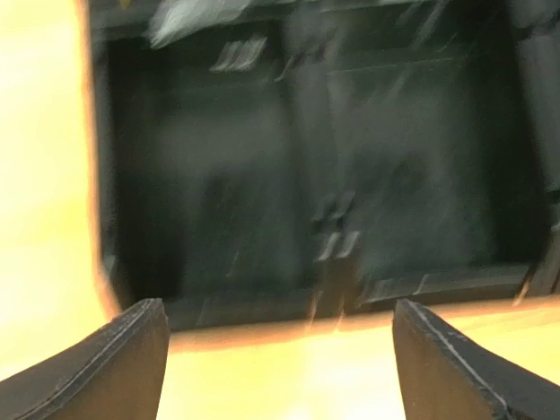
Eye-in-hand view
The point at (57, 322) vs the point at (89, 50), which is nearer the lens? the point at (89, 50)
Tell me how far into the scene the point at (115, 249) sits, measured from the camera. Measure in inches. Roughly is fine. 11 inches
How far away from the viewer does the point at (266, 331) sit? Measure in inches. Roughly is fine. 14 inches
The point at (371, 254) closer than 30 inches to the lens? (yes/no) yes
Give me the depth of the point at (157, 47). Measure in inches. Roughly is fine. 14 inches
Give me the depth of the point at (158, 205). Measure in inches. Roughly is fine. 14 inches
